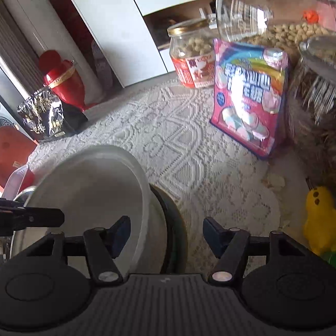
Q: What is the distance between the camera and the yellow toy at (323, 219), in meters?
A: Roughly 0.132 meters.
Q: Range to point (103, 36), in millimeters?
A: Roughly 1273 millimeters.
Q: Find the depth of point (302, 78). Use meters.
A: Roughly 0.142 meters.
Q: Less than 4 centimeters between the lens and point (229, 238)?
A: No.
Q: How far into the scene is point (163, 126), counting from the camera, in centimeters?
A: Roughly 35.2 centimeters.
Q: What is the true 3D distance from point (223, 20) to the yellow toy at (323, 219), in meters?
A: Roughly 0.361 meters.
